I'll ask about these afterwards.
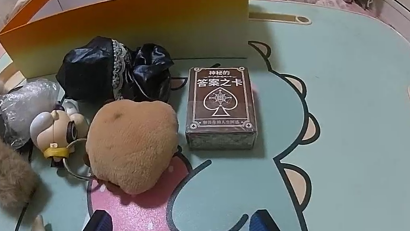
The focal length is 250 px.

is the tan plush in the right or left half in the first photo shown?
left

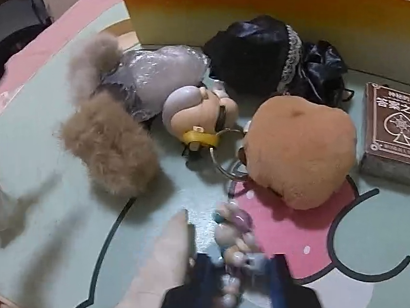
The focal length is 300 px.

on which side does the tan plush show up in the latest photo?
right

